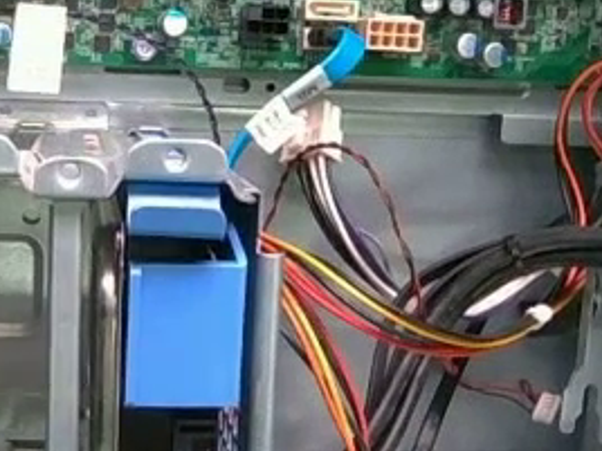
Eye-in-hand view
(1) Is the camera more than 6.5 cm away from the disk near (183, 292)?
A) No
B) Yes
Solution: B)
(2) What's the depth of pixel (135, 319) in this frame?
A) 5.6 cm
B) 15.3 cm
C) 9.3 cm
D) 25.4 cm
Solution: B)
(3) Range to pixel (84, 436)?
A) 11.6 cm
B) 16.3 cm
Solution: B)
